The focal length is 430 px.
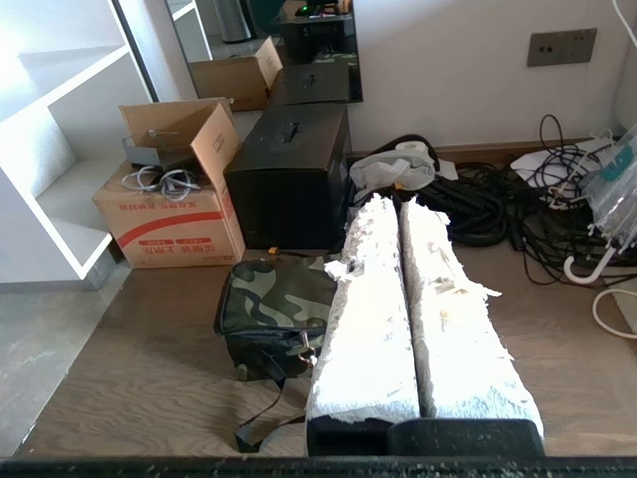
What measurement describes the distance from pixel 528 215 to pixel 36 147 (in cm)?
144.8

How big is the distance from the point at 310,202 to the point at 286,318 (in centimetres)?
36.6

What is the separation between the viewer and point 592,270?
0.911 meters

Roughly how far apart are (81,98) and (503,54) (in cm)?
125.8

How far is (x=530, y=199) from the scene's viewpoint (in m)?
1.136

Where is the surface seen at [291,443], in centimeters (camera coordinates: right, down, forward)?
(-4.6, 36.5, 76.4)

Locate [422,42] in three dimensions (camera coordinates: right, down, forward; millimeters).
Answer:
(288, -543, 1158)

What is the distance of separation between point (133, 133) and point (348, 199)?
615 millimetres

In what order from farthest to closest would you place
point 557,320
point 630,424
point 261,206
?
point 261,206
point 557,320
point 630,424

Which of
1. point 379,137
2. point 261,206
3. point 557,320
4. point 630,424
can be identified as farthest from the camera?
point 379,137

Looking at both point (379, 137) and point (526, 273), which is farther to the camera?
point (379, 137)

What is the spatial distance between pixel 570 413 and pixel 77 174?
1.494 metres

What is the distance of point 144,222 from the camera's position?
1.089 meters

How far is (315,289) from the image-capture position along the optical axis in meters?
0.812

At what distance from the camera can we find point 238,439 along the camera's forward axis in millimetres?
773

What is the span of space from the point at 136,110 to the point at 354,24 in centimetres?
61.9

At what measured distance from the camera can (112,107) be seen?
137.7 centimetres

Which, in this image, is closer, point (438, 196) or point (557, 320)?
point (557, 320)

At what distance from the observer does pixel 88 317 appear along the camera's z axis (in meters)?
1.100

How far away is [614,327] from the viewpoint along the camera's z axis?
2.680 feet

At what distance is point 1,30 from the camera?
1.255m

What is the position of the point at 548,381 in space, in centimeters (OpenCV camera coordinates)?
(43.3, 26.9, 76.0)
